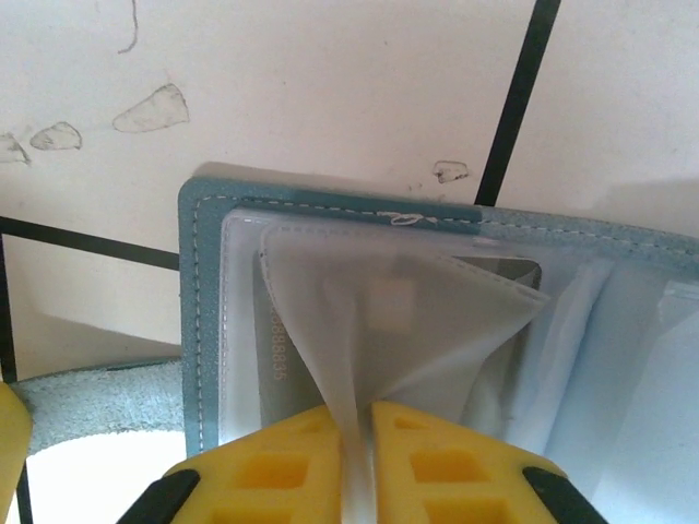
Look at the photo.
How far would I have to move to get from the slate-blue card holder near x=201, y=328 to the grey credit card near x=275, y=366 in a straight line in centimetres? approx. 1.8 centimeters
How far does the camera sit from the slate-blue card holder near x=201, y=328 in centimetres? approx. 9.2 centimeters
What's the front-to-back distance from the grey credit card near x=275, y=366 to point x=160, y=463, relative to the camera in centimetres? approx. 2.2 centimeters
Depth reading at point x=78, y=76 in centimetres? approx. 7.9 centimeters
Would point x=85, y=83 be more than 4 centimeters from the camera in this shot? yes
